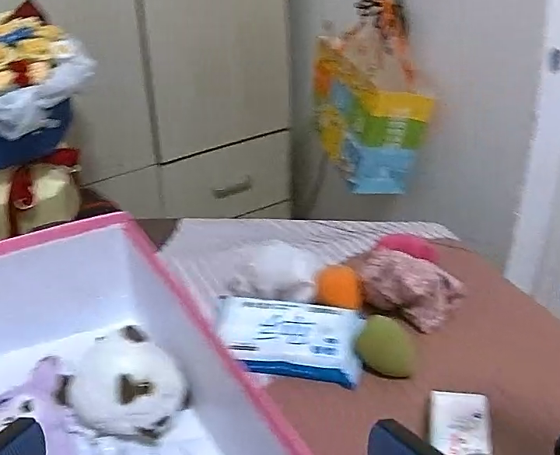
The distance from the camera to the brown bedcover located at [530, 356] is 47 cm.
The distance from the camera to the small white packet located at [460, 422] is 38 cm.
The distance from the camera to pixel [450, 301] is 53 cm.
The distance from the camera to the white fluffy toy located at [277, 267] is 50 cm.
The distance from the camera to the colourful bag located at [374, 131] is 93 cm.
The distance from the camera to pixel [222, 135] is 126 cm.
In this image, the depth of the white-and-brown plush located at [129, 391] is roughly 34 cm.
